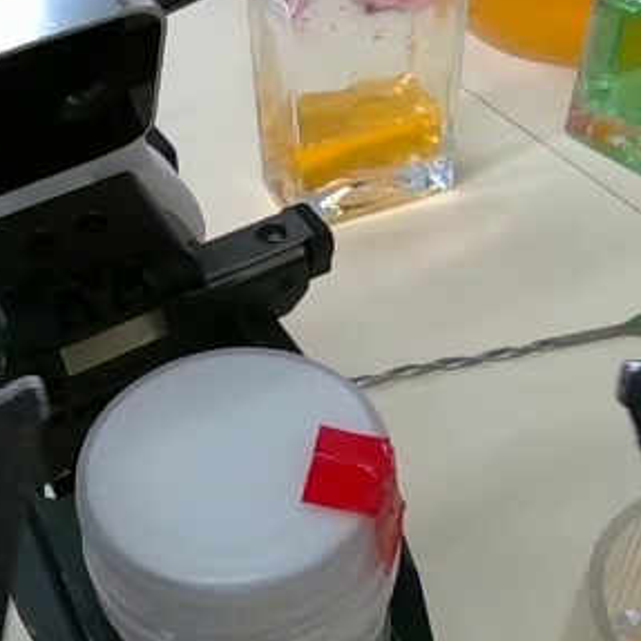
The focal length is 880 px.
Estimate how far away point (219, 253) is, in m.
0.159
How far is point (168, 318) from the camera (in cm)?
15.1
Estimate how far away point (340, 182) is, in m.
0.426
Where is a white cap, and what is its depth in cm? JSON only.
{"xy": [242, 586], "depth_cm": 9.9}
